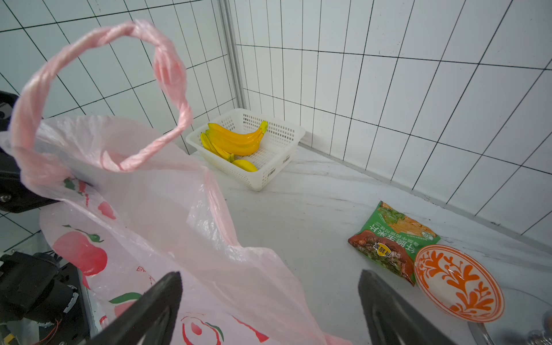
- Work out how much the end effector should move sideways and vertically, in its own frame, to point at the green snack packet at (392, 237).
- Go 10.3 inches right and 8.4 inches down.
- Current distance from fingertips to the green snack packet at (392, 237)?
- Close to 16.5 inches.
